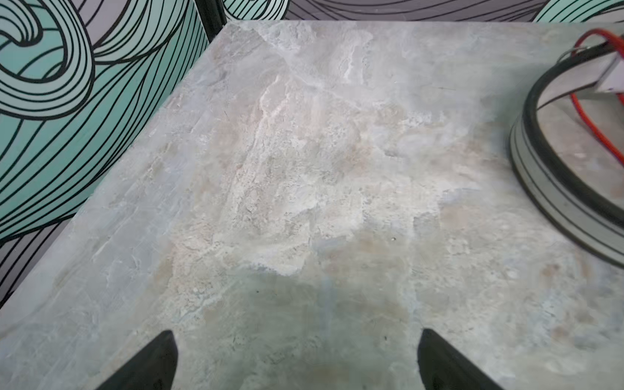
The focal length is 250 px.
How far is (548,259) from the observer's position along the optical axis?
0.540 ft

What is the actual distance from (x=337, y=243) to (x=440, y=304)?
0.07 m

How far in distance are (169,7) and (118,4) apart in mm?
80

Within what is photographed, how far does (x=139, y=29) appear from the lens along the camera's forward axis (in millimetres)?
292

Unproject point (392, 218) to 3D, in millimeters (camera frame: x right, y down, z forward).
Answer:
(57, 16, 185)

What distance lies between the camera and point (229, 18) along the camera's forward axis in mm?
411

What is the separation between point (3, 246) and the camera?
7.65 inches

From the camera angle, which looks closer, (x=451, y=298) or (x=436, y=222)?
(x=451, y=298)

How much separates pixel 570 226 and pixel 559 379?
3.32 inches

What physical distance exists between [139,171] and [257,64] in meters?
0.18

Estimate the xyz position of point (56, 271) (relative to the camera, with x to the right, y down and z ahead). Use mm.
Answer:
(-189, 53, 171)

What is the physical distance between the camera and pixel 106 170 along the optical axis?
0.27 m

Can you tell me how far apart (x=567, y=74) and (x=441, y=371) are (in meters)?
0.24

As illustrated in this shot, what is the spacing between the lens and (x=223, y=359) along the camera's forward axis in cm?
13.9

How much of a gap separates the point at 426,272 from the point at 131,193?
23.9 centimetres

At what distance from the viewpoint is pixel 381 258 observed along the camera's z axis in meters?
0.17

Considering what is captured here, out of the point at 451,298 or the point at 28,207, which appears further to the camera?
the point at 28,207

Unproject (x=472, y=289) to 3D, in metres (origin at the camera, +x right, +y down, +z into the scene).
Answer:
(0.096, 0.053, 0.156)

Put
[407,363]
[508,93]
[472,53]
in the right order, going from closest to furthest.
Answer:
[407,363]
[508,93]
[472,53]

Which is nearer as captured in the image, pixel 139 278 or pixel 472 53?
pixel 139 278

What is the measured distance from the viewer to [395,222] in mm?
183

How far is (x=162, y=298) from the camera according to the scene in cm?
15.9

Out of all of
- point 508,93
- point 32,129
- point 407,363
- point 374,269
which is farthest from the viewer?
point 508,93
